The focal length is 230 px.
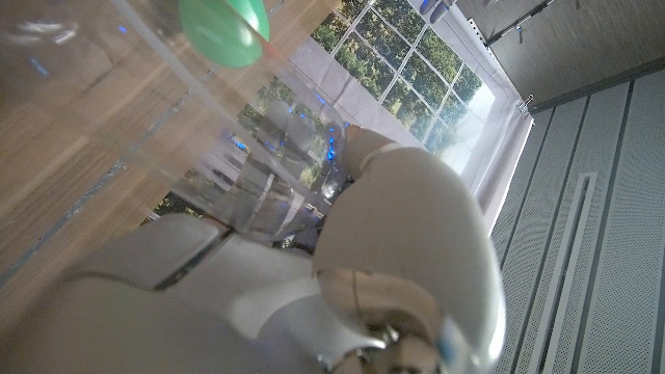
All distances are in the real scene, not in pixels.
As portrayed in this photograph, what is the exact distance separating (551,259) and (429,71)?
1189 mm

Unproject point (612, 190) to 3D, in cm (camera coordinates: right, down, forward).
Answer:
(148.5, -2.3, 125.3)

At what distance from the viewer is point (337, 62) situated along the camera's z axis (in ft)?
2.295

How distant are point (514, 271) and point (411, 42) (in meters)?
1.295

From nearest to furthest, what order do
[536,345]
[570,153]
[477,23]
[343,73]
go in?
1. [343,73]
2. [536,345]
3. [570,153]
4. [477,23]

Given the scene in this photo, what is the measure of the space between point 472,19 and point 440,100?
1398 millimetres

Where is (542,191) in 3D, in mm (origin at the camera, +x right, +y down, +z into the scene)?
(1338, -22, 1508)

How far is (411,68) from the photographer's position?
2.641 feet

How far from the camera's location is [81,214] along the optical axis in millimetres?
277

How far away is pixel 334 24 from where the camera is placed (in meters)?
0.714

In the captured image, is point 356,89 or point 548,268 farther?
point 548,268

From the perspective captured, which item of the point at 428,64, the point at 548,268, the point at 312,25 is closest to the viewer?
the point at 312,25

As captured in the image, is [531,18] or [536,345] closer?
[536,345]

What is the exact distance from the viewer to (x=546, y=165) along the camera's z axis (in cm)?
159.8

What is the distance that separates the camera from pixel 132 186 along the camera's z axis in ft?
1.123

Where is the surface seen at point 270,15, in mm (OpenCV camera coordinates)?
(-102, -259, 362)

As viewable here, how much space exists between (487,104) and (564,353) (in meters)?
1.062

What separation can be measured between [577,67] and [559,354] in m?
1.736

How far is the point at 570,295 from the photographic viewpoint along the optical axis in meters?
1.123

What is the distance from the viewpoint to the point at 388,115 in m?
0.748

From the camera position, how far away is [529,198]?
5.054ft

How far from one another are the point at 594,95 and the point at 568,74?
8.66 inches

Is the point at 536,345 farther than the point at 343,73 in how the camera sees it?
Yes
